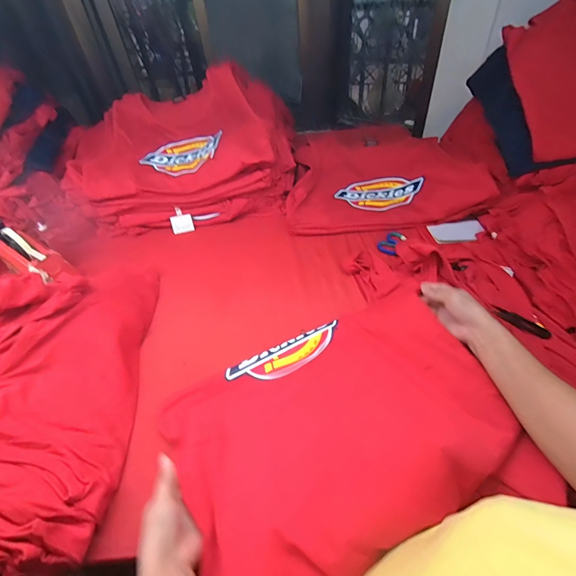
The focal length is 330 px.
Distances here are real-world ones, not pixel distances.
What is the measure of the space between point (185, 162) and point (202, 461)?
2.390 ft

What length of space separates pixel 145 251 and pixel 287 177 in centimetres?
40.7

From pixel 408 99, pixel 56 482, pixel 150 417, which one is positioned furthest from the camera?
pixel 408 99

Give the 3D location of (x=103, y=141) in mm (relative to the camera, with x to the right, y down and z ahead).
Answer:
(-510, -404, 908)

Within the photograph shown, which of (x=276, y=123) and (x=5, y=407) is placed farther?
(x=276, y=123)

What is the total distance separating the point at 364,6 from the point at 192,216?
3.781ft

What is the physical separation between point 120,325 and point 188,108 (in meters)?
0.680

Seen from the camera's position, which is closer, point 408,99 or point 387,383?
point 387,383

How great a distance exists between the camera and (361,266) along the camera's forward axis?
2.319ft

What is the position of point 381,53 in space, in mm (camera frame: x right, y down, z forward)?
(386, -965, 1352)

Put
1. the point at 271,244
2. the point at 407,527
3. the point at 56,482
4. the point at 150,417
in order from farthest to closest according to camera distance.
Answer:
1. the point at 271,244
2. the point at 150,417
3. the point at 56,482
4. the point at 407,527

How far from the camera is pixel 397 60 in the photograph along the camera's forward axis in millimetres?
1320

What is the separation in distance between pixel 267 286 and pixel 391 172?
0.500m

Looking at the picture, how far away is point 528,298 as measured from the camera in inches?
23.85

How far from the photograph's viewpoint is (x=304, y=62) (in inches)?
51.71

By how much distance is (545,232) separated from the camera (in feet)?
2.127

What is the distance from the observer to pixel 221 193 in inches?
33.19

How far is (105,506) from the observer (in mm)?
448

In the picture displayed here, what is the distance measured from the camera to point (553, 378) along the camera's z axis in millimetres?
412

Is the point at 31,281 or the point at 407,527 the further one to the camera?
the point at 31,281

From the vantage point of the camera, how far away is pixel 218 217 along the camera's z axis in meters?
0.886

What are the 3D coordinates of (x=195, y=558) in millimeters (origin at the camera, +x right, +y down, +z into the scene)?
(-103, 302, 368)

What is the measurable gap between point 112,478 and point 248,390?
22.5 centimetres
